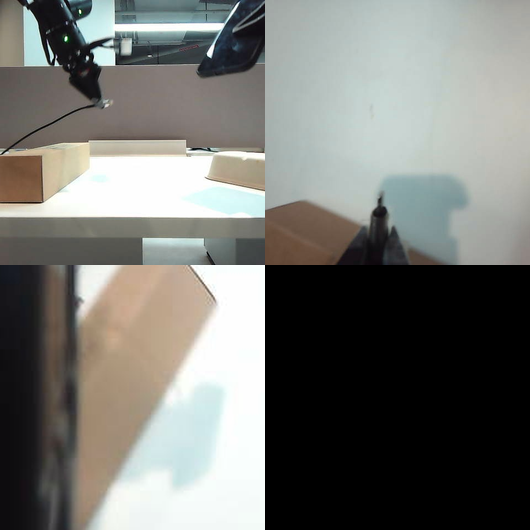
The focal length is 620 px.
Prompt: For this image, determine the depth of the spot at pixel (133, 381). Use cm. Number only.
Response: 47.7

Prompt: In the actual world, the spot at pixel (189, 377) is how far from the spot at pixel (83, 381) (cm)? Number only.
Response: 9.2

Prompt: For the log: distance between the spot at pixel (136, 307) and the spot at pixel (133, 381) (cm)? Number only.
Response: 5.7

